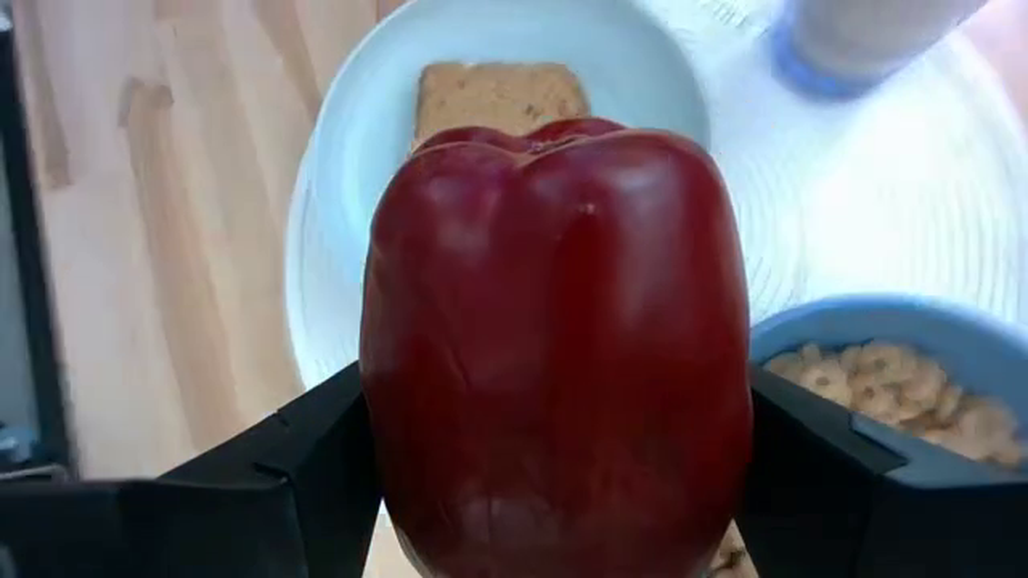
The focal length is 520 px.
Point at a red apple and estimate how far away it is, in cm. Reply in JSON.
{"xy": [553, 347], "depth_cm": 6.8}
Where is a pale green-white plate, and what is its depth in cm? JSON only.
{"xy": [347, 145], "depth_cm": 29.2}
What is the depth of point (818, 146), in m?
0.26
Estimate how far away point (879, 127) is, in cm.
25.8
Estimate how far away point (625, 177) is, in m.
0.07
